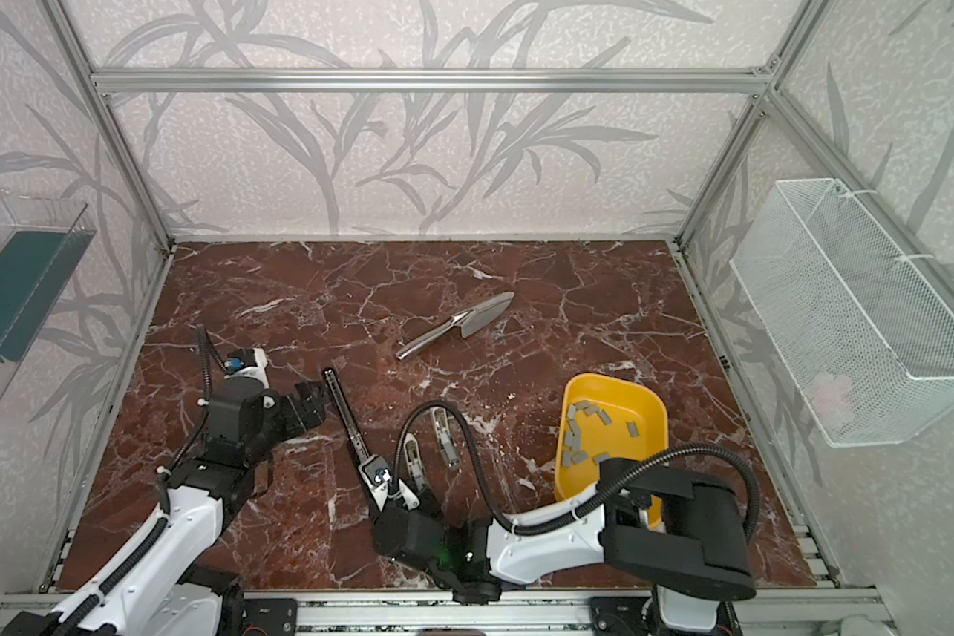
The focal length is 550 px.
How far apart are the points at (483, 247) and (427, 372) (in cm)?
35.1
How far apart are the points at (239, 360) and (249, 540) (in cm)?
29.2
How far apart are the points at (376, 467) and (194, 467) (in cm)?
23.5
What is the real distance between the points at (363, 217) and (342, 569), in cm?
72.1
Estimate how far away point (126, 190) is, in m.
1.121
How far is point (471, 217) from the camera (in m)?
1.242
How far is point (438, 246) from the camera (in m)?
1.230
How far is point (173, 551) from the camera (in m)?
0.520
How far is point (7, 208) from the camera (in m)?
0.783
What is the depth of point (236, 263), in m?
1.201
